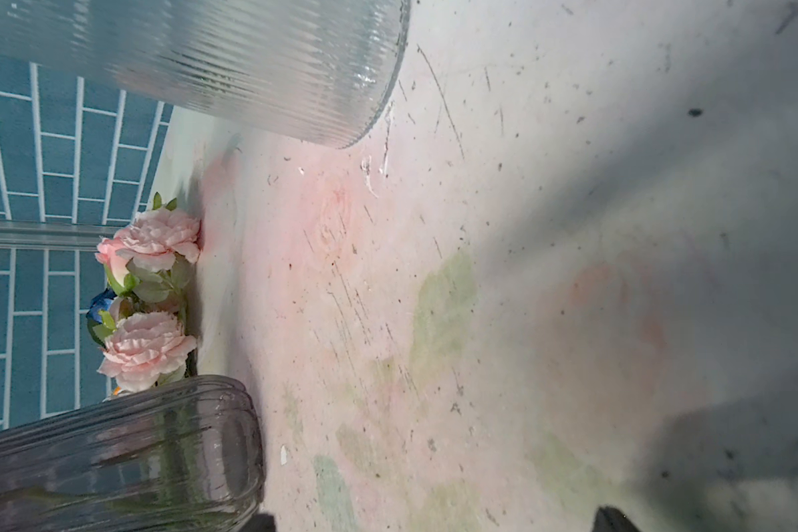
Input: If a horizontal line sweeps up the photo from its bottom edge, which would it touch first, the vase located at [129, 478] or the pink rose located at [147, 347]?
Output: the vase
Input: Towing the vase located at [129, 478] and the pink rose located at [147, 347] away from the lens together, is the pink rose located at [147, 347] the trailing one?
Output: no
